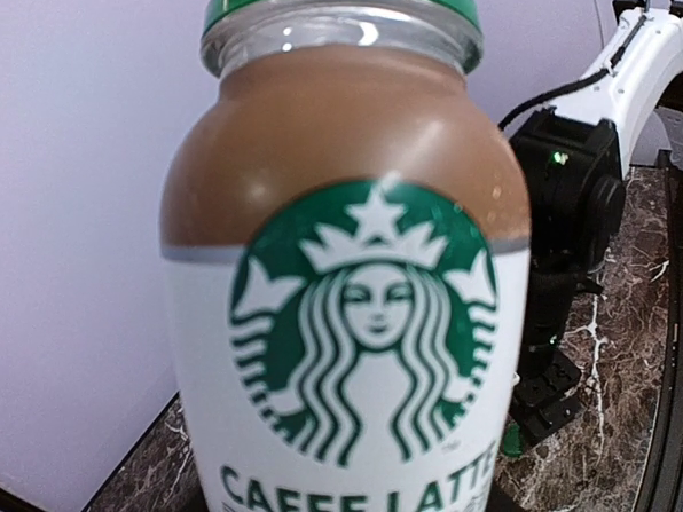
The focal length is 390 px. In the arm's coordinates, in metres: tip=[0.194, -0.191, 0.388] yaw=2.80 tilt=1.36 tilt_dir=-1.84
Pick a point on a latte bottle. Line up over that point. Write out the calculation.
Latte bottle: pixel (344, 222)
Spot straight below the gripper: (348, 446)
Gap right in the image ≈ 0.023 m
Gap up in the image ≈ -0.001 m
Image right, in the arm's axes = (cos(yaw), sin(yaw)) = (cos(2.80), sin(2.80)) = (-0.942, 0.335)
Image up, in the arm's axes = (-sin(yaw), cos(yaw)) = (-0.335, -0.942)
Move = gap right * image right + gap up * image up = 0.023 * (-0.942, 0.335) + (-0.001) * (-0.335, -0.942) = (-0.021, 0.009) m
New position = tip + move = (0.194, -0.191) + (-0.021, 0.009) = (0.173, -0.182) m
Length of the move = sqrt((-0.021)^2 + 0.009^2) = 0.023 m
Lined up before the move (within 0.02 m)? 0.023 >= 0.02, so no
